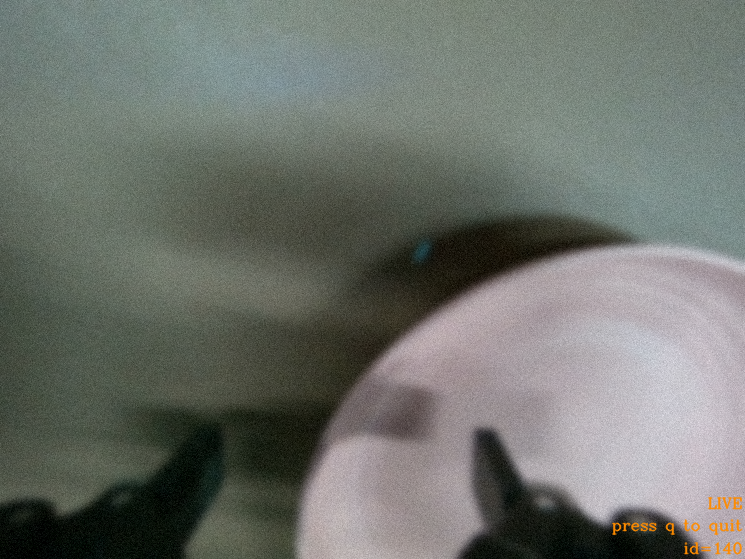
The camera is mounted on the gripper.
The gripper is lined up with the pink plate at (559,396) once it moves 7.7 cm right and 2.1 cm up.
